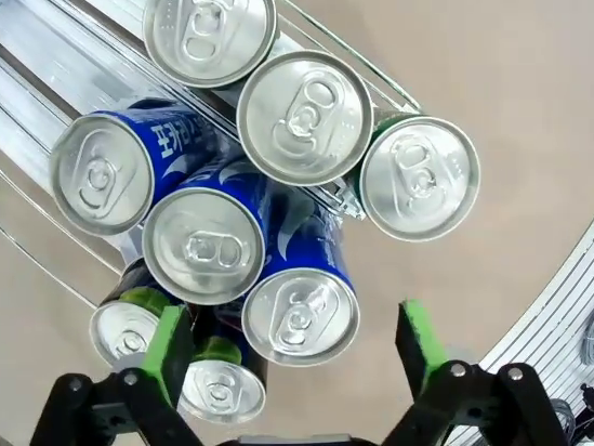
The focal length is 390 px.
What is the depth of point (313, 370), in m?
0.343
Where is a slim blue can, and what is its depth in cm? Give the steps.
Location: (202, 239)
Edges: (177, 188), (256, 280)
Span in pixels = sqrt((256 - 177)^2 + (280 - 188)^2) = 121 px
Real span ≈ 5.0 cm
Depth = focal length * real span / span in pixels = 390 * 5.0 / 121 = 16.1 cm
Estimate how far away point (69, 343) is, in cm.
33.2
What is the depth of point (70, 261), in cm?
30.9
